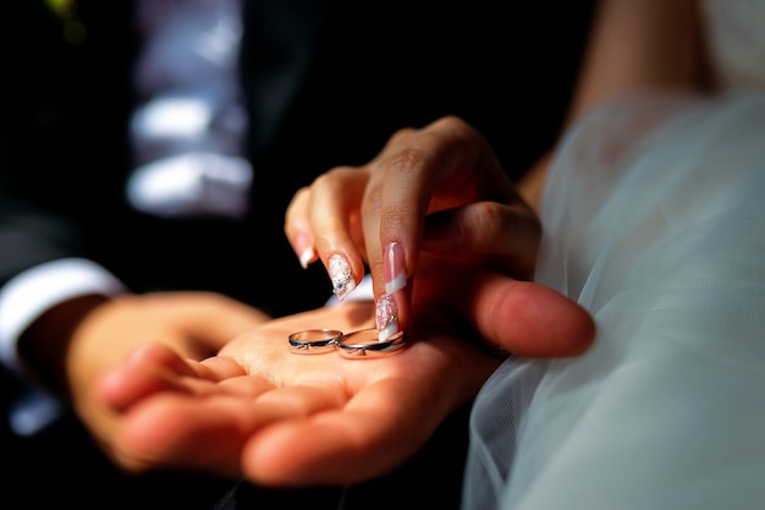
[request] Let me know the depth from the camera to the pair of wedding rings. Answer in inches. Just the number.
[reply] 11.4
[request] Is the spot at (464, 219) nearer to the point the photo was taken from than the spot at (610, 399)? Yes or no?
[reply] No
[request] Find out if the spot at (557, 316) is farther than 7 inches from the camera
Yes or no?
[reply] Yes
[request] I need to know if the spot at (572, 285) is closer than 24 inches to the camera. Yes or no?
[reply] Yes
